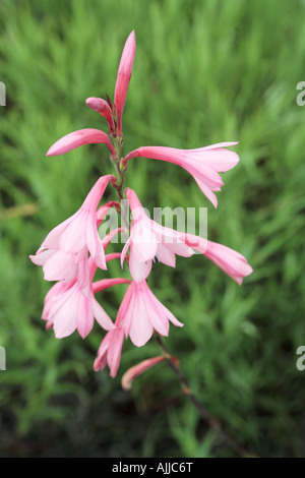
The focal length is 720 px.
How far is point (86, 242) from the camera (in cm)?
32.9
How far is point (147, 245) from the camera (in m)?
0.322
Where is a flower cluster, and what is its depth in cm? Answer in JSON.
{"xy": [140, 245], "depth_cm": 32.4}
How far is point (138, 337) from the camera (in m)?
0.349
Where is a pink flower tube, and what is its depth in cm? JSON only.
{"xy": [196, 163], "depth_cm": 34.1}
